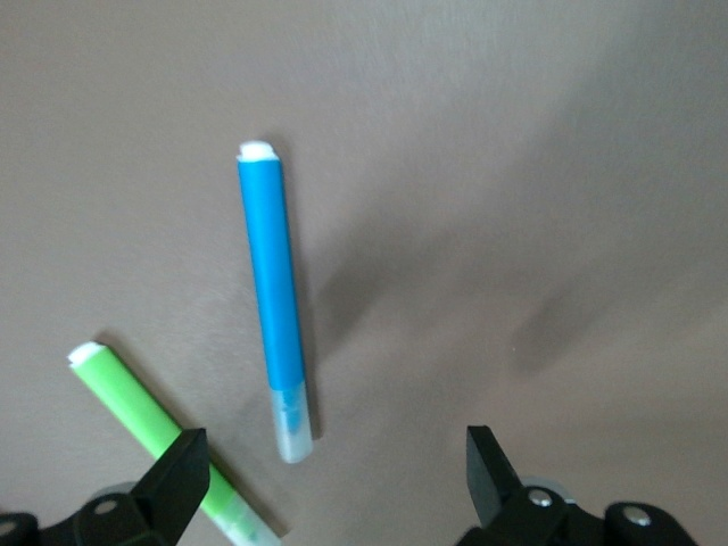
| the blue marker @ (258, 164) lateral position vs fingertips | left by 0.027 m |
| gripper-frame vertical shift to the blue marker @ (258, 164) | up by 0.099 m |
